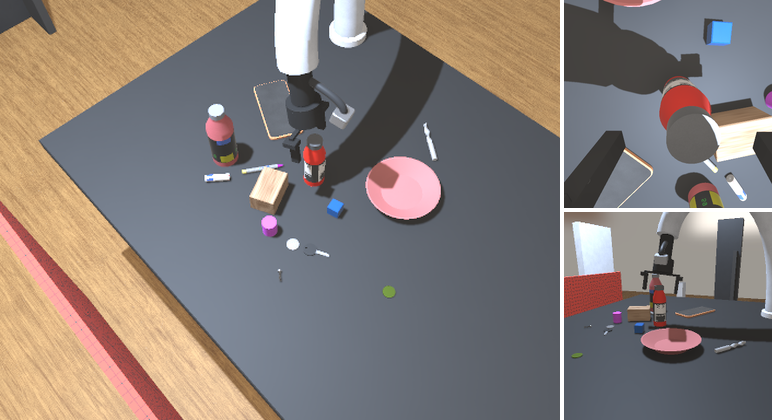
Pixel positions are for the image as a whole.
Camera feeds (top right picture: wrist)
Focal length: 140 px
**Question:** I want to know how far the bottle at x=688, y=122 is from the camera.
**Answer:** 72 millimetres

**Question:** Please determine whether the battery at x=736, y=187 is closer to the camera than the block at x=739, y=131.
**Answer:** no

**Question:** Please compare the phone at x=620, y=186 and the spot at x=718, y=29 and say which is nearer to the camera.
**Answer:** the spot at x=718, y=29

**Question:** I need the actual distance from the spot at x=642, y=143 to the battery at x=736, y=187, not the on-screen one.
**Answer:** 173 millimetres

**Question:** How far away from the viewer does the spot at x=748, y=184 sit?
**Answer:** 247 millimetres

**Question:** What's the distance to the spot at x=567, y=4 from the camera position?
**Answer:** 168 millimetres

**Question:** Does the spot at x=648, y=43 lie farther from the camera than the spot at x=642, y=143?
**Answer:** no

**Question:** Give me the range from the camera to the spot at x=615, y=205.
**Answer:** 246 millimetres

